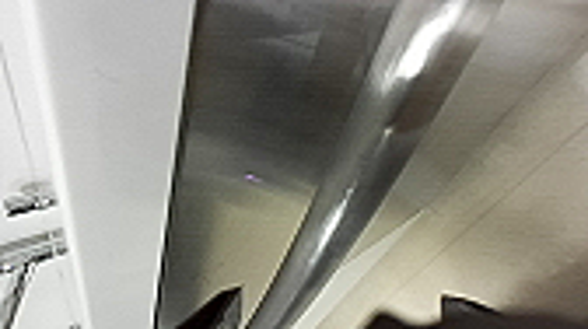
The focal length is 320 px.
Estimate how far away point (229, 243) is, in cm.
21.7
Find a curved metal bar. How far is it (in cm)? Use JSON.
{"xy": [435, 26], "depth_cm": 11.5}
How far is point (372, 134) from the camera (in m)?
0.14
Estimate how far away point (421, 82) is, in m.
0.13
